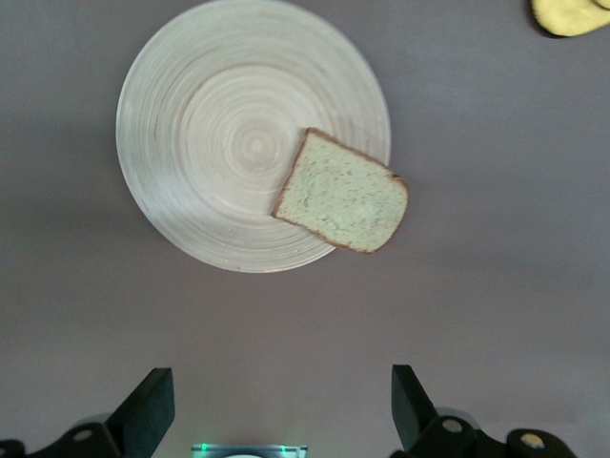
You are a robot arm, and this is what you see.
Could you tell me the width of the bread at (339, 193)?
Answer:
14.0 centimetres
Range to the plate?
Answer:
41.9 centimetres
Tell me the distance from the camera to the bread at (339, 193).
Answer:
43.2 centimetres
